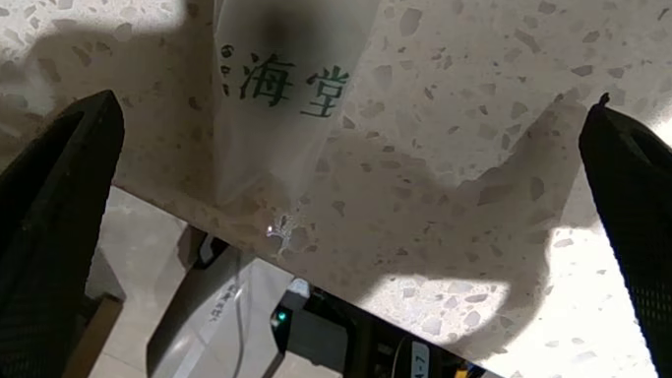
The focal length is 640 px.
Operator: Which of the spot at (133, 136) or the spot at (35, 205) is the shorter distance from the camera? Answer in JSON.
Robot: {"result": "spot at (35, 205)"}
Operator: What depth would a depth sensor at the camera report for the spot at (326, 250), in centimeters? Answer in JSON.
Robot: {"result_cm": 15.3}
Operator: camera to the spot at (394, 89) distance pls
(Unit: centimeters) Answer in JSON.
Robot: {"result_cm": 13.3}
